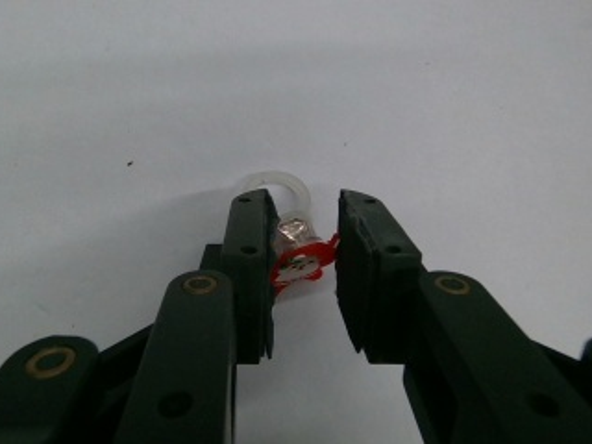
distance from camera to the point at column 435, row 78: 147 millimetres
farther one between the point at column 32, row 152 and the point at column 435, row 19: The point at column 435, row 19
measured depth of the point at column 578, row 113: 164 millimetres
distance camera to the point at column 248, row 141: 122 millimetres
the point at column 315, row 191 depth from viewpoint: 125 millimetres
